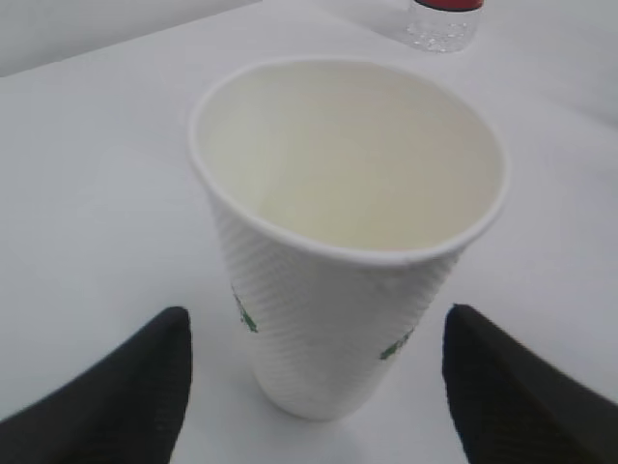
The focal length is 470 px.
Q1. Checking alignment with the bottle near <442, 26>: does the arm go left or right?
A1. Right, as far as I can tell.

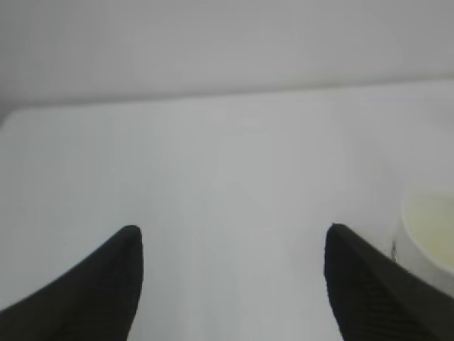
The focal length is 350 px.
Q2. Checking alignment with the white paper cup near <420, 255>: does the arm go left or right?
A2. Right, as far as I can tell.

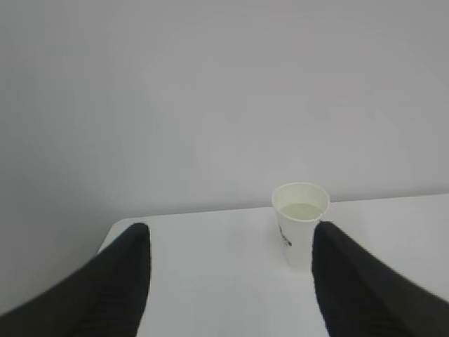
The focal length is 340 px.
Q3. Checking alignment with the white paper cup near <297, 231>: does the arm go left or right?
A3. Right, as far as I can tell.

